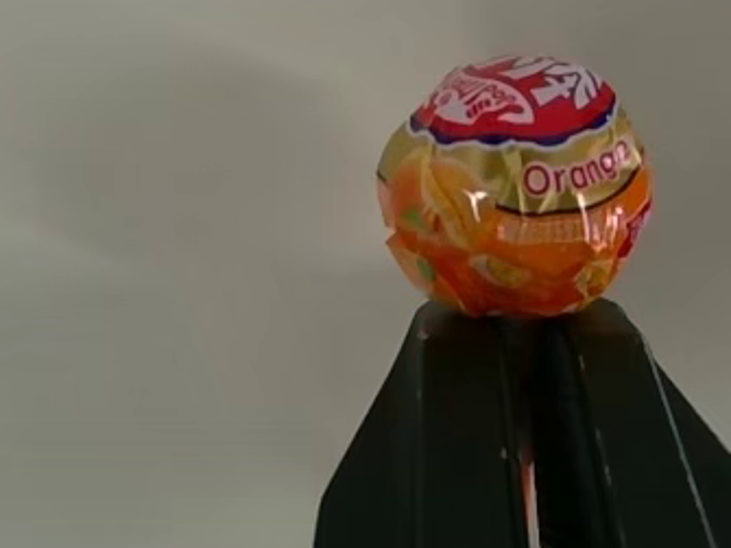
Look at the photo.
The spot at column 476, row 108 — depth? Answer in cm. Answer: It's roughly 8 centimetres from the lens.
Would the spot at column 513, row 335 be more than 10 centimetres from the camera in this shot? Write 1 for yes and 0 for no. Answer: 0
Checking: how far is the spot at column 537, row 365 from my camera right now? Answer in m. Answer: Somewhere near 0.08 metres.
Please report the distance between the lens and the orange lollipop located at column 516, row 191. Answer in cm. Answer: Roughly 8 centimetres from the viewpoint.
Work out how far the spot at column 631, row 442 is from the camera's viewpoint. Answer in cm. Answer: Close to 7 centimetres.
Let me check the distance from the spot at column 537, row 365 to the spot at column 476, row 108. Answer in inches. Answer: Best guess: 1 inch.
